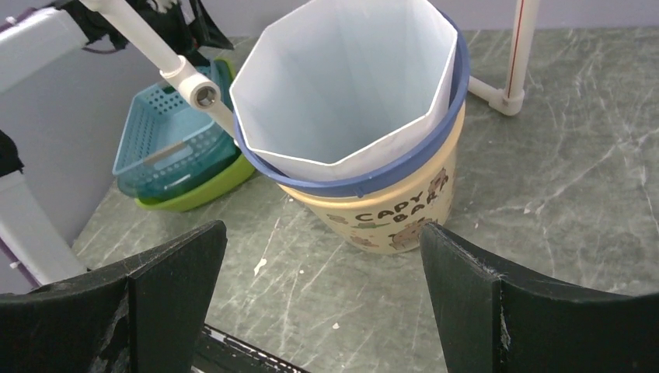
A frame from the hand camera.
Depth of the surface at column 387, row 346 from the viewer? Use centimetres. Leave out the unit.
47.9
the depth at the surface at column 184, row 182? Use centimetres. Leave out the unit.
61.4
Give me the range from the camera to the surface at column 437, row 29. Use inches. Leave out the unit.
12.5
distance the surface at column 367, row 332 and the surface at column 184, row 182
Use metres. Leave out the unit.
0.409
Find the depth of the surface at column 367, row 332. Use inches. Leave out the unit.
19.5
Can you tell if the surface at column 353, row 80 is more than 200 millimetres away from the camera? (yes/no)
Yes
